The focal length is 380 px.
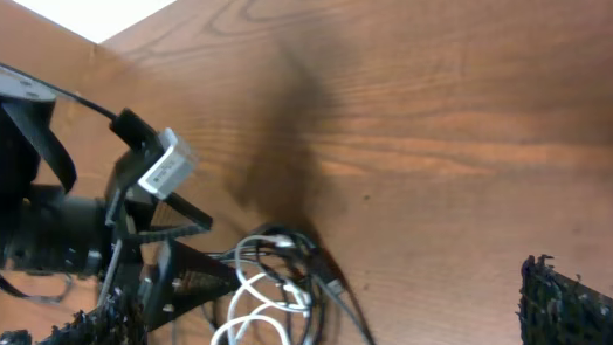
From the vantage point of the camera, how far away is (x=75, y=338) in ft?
0.24

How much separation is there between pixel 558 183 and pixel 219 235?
341mm

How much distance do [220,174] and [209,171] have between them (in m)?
0.03

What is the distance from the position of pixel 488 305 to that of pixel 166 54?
0.64 meters

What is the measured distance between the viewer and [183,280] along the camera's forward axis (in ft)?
0.91

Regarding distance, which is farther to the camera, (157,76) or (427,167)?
(157,76)

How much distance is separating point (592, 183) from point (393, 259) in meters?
0.14

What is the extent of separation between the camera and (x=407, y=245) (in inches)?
11.66

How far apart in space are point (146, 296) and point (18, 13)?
35.01 inches

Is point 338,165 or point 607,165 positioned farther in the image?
point 338,165

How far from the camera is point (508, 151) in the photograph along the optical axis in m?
0.27

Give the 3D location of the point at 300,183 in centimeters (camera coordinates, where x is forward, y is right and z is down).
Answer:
(38.7, -0.6, 1.1)

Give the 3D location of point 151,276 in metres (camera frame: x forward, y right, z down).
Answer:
(0.262, -0.106, 0.071)

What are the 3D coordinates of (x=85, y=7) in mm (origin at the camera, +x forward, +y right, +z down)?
(816, -467, -350)

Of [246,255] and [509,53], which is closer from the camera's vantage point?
[509,53]

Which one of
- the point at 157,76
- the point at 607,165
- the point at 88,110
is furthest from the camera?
the point at 88,110

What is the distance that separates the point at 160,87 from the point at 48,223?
441mm

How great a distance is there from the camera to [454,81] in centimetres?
30.9

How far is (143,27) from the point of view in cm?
78.2

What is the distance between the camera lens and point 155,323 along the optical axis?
0.26 metres

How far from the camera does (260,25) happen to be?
0.51 metres

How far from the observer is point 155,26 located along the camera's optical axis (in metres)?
0.74

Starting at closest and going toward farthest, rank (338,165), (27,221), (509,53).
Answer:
1. (27,221)
2. (509,53)
3. (338,165)
